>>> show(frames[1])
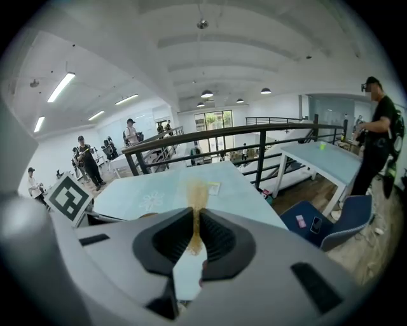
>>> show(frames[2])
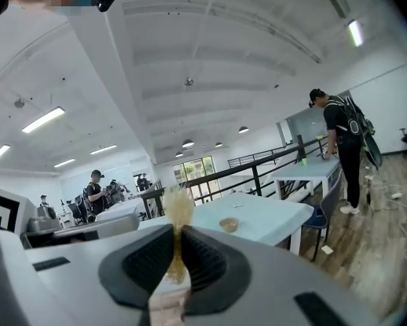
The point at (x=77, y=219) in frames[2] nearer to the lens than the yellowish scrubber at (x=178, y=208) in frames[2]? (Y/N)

N

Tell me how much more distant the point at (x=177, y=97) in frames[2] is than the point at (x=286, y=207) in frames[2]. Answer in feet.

9.8 feet

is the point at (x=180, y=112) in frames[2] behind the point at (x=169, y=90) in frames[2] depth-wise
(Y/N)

Y

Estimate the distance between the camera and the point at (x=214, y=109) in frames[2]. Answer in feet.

17.6 feet

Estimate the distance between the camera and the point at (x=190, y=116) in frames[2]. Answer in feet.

17.1 feet

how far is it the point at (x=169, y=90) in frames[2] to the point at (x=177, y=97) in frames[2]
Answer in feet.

1.4 feet

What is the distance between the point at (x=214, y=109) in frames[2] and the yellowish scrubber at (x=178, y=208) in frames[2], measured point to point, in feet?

19.2 feet

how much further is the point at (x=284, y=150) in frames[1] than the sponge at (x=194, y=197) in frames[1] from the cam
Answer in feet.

2.5 feet

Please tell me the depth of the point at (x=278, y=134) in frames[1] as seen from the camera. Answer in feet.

13.3 feet

